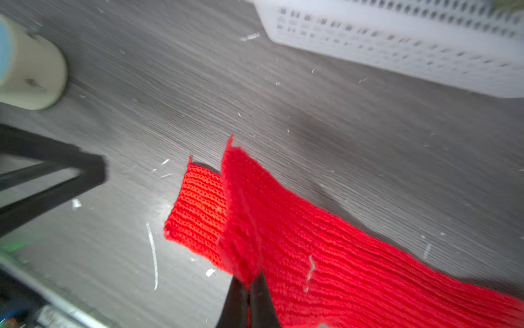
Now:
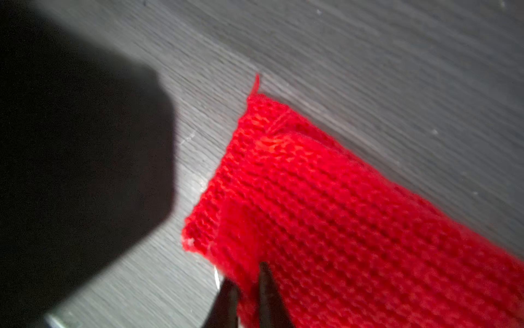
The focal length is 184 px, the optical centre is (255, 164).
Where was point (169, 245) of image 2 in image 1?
[130, 223]
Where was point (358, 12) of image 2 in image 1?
[204, 117]
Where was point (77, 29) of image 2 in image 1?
[83, 120]
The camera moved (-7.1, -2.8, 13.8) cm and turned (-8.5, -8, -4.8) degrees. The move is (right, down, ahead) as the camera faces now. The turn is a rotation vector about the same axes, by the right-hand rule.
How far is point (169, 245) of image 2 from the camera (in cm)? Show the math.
In image 1: (130, 223)
Lens distortion: small, but non-square pixels can throw off triangulation
Depth by eye ≈ 12.1 cm
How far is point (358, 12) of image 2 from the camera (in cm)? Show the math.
In image 1: (204, 117)
Lens distortion: small, but non-square pixels can throw off triangulation
Depth by eye ≈ 8.1 cm
